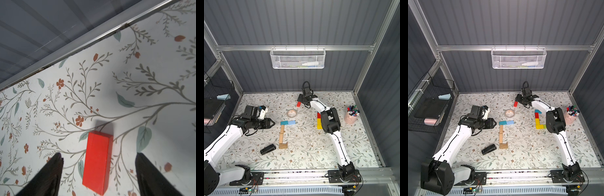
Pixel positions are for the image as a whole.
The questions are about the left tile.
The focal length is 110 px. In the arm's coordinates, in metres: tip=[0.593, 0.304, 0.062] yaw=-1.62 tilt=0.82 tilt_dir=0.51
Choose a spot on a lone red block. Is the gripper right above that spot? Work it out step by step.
Lone red block: at (97, 161)
Spot straight below the gripper: (119, 148)
Gap right in the picture ≈ -0.021 m
Gap up in the picture ≈ -0.013 m
Picture right, in the arm's axes = (cos(yaw), sin(yaw)) = (cos(-1.62), sin(-1.62)) = (-0.049, -0.999)
Picture up, in the arm's axes = (-sin(yaw), cos(yaw)) = (0.999, -0.049)
Move = gap right × picture right + gap up × picture up = -0.021 × (-0.049, -0.999) + (-0.013) × (0.999, -0.049) = (-0.012, 0.022) m
New position = tip + move = (0.593, 0.304) + (-0.012, 0.022) = (0.581, 0.326) m
Length of the move = √((-0.012)² + 0.022²) = 0.025 m
Lined up (within 0.02 m)? 0.025 ≥ 0.02, so no
